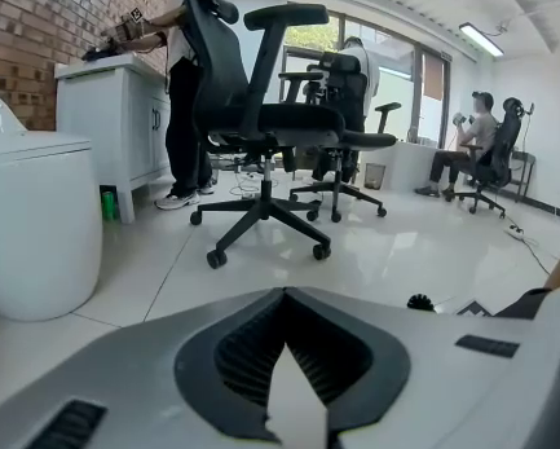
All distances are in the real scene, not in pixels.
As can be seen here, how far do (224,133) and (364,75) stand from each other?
1.37m

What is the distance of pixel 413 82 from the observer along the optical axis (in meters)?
2.45

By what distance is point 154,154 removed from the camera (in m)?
1.00

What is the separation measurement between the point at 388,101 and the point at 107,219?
3.80m

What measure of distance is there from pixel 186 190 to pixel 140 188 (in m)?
0.63

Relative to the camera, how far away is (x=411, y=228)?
41.80 inches

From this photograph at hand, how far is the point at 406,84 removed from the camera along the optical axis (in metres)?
2.48

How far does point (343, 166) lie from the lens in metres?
1.21

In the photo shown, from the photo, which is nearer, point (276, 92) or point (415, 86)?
point (276, 92)

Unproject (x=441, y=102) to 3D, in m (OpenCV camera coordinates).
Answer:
(3.139, -2.168, 2.609)

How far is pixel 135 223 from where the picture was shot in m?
0.85

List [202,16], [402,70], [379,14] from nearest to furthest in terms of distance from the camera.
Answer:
[202,16] → [379,14] → [402,70]

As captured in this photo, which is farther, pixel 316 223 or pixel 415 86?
pixel 415 86

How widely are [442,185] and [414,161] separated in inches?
22.41

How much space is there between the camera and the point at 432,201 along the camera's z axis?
1.69 meters

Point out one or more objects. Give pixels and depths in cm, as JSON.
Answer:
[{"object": "white cabinet", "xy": [115, 119], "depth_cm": 63.0}]

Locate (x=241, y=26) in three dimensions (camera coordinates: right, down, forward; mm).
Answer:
(-519, -2534, 1709)

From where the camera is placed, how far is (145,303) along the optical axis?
46.0 centimetres
